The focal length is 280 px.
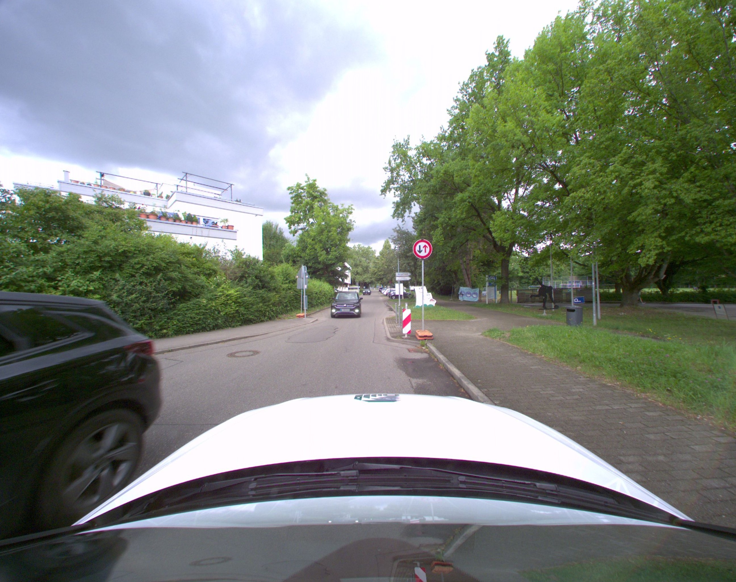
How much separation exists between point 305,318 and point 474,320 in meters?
8.99

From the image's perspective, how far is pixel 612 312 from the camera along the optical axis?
55.4 ft

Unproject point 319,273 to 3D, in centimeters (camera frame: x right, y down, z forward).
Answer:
(-604, -177, 3095)

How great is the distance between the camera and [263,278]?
13547 millimetres

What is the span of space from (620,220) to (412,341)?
10.2m

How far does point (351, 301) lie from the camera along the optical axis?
16.4 metres

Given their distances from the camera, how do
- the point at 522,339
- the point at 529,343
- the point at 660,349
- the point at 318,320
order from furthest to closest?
the point at 318,320 > the point at 522,339 > the point at 529,343 > the point at 660,349

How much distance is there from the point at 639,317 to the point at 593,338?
13467 mm

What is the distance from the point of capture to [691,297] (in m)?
27.3

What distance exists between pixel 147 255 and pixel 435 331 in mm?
9681

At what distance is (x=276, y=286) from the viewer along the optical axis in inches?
575

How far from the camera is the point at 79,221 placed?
7960 mm

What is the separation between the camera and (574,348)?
523 centimetres

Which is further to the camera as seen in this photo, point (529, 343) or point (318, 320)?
point (318, 320)

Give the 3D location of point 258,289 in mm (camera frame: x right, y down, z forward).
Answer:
(-5597, 3, 13439)

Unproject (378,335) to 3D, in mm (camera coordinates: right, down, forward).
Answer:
(197, 1552, 9419)

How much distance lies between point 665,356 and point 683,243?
958 cm

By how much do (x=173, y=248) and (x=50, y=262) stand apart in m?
3.55

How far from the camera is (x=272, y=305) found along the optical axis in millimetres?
14324

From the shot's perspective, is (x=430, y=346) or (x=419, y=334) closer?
(x=430, y=346)

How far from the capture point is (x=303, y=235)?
106ft

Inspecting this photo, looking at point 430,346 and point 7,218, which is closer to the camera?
point 430,346

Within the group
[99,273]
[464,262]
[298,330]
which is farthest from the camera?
[464,262]
